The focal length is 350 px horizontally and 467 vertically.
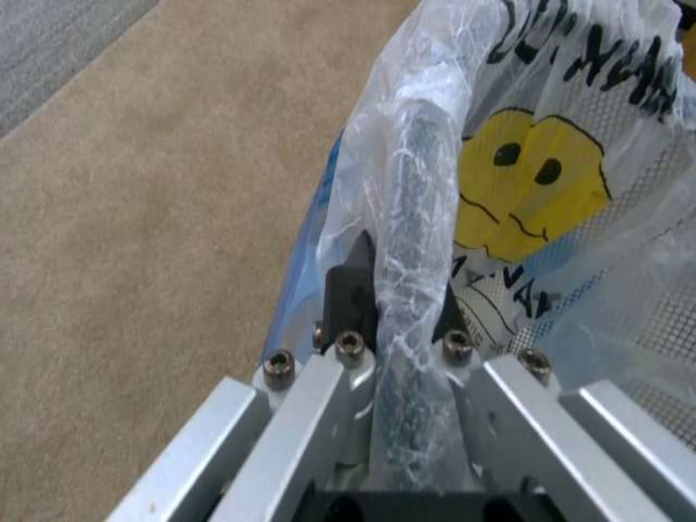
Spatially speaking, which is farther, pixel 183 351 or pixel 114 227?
pixel 114 227

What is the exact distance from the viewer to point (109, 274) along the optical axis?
1.498 feet

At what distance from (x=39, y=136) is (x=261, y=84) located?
352 mm

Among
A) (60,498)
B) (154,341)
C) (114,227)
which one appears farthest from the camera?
(114,227)

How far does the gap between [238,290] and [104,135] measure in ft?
1.019

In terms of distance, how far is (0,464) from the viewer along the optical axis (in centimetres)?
35.2

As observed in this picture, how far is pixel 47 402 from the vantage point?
15.04 inches

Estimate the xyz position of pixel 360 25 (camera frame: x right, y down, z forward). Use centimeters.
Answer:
(2.4, -41.1, 81.3)

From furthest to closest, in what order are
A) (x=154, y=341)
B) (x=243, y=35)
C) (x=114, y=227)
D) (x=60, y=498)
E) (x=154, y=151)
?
(x=243, y=35) → (x=154, y=151) → (x=114, y=227) → (x=154, y=341) → (x=60, y=498)

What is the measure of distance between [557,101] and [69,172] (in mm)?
619

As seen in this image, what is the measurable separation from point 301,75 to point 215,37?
0.188 metres

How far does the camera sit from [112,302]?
441 millimetres

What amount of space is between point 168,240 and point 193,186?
0.081 metres

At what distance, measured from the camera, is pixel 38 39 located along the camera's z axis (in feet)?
2.063

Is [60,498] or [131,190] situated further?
[131,190]

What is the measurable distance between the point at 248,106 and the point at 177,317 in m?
0.327

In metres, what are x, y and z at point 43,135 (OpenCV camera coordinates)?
(-0.472, -0.148, 0.537)

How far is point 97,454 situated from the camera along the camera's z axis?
1.209ft

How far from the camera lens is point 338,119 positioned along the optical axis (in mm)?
657

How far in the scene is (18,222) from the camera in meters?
0.468

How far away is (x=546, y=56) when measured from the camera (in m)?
0.151

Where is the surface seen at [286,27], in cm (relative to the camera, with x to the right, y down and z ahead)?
(-13.8, -38.3, 76.2)

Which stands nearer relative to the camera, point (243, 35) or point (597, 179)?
point (597, 179)
